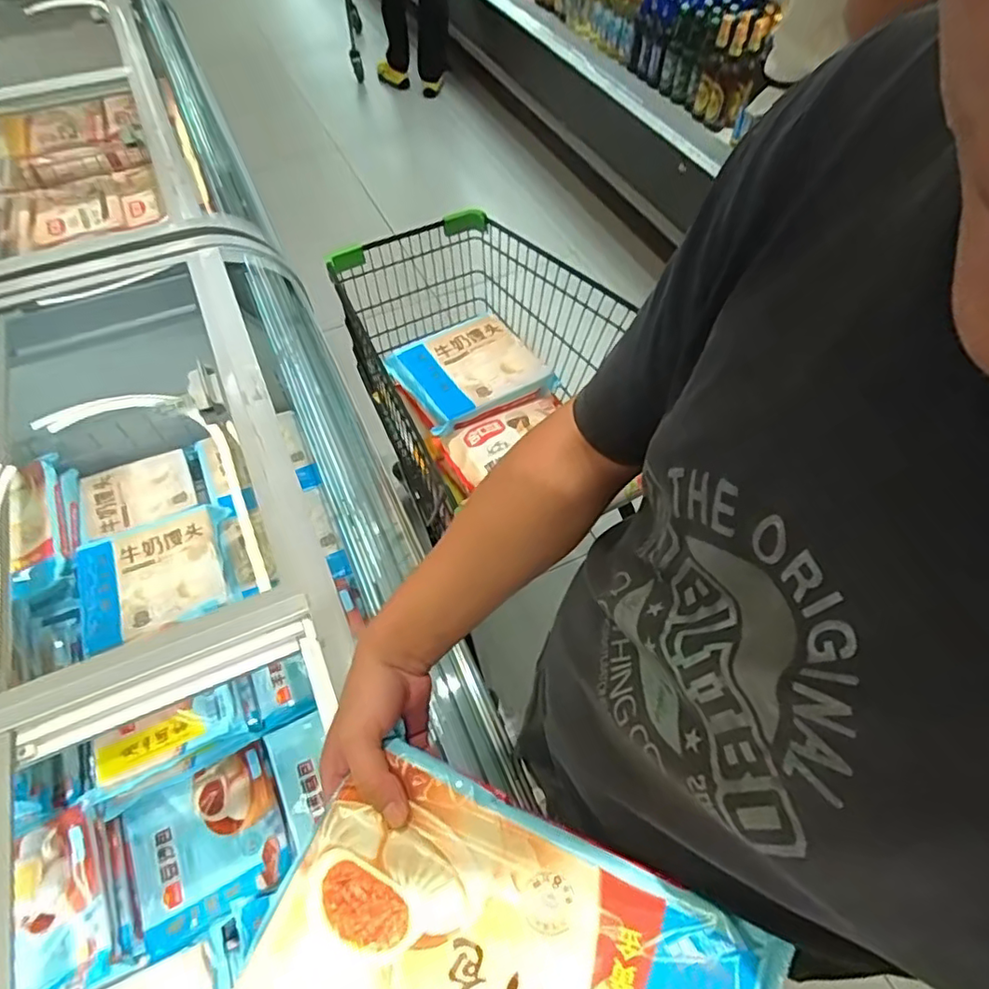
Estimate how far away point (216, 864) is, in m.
0.83
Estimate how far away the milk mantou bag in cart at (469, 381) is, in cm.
115.8
